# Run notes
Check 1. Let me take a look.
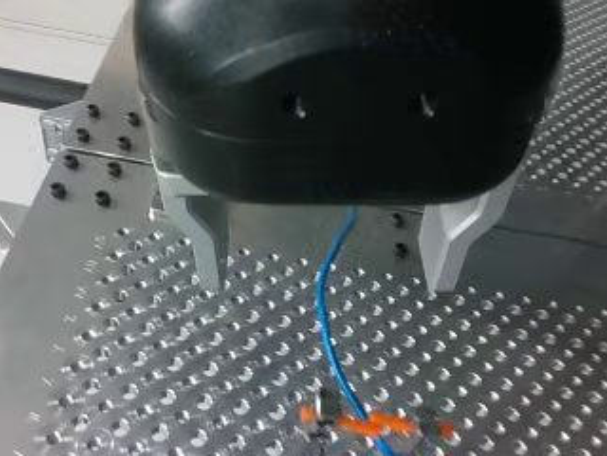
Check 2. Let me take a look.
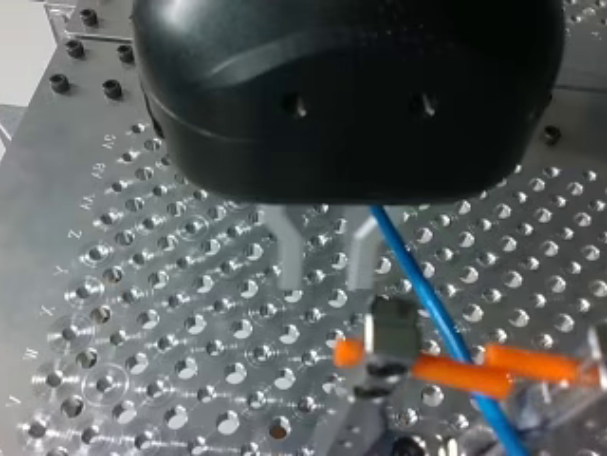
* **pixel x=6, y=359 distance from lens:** 228mm
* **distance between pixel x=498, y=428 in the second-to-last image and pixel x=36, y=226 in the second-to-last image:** 309mm
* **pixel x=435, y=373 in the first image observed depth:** 354mm
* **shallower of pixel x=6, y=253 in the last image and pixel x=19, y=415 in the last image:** Pixel x=19, y=415 in the last image
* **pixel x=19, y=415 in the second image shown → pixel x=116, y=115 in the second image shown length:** 164mm
